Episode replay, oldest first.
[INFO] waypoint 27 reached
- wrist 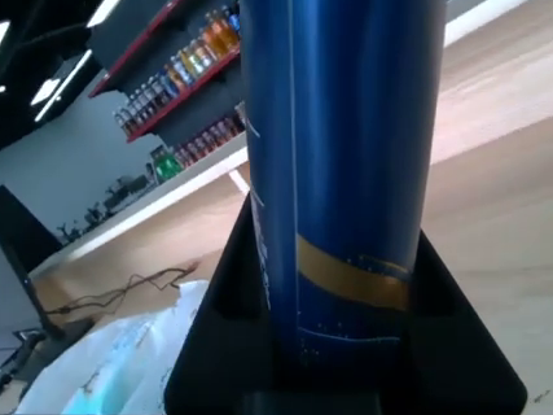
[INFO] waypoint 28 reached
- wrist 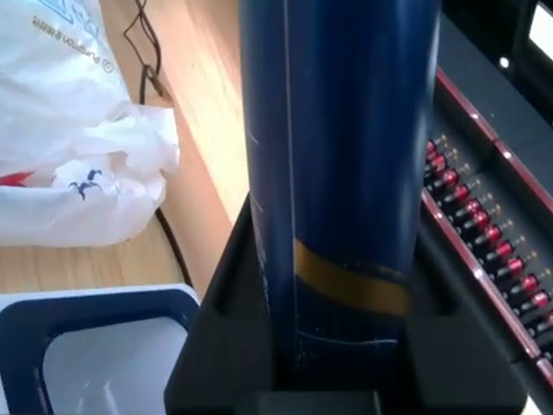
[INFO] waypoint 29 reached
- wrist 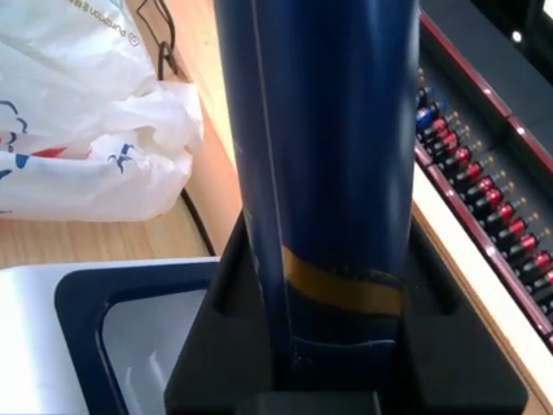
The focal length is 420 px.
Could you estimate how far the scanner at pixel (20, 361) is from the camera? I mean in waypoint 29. ~0.10 metres
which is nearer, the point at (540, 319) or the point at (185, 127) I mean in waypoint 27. the point at (540, 319)
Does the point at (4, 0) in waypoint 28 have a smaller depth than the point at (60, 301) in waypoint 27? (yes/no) yes
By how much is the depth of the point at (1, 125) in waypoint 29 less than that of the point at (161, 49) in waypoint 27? 2.44 metres
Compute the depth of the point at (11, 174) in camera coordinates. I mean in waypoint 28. ~0.20 metres
